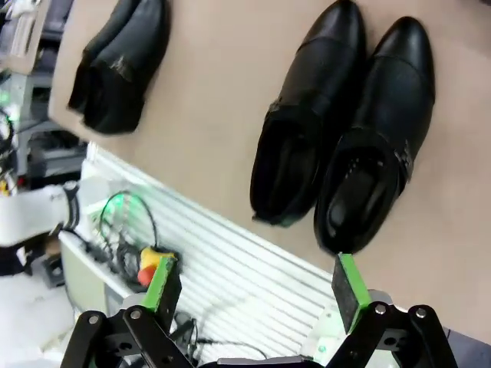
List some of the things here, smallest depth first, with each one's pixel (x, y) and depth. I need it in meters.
- black leather shoe: [371, 164]; 0.225 m
- black leather shoe: [301, 129]; 0.242 m
- black leather shoe: [122, 12]; 0.395 m

